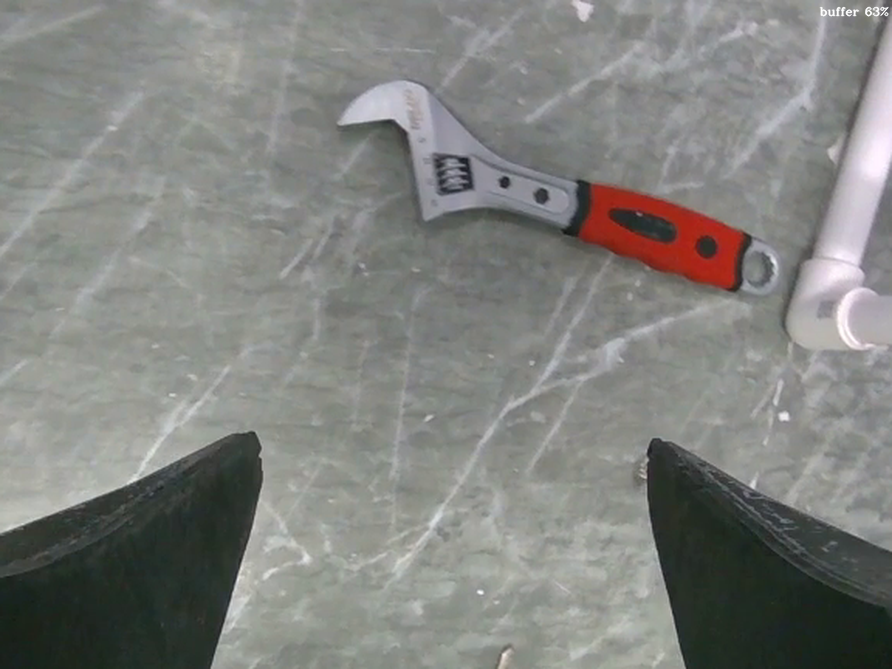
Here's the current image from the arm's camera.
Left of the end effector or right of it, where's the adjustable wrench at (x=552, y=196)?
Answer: right
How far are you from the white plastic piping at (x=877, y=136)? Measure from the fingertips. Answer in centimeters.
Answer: 36.3
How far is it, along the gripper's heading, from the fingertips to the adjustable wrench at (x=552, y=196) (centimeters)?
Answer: 20.9
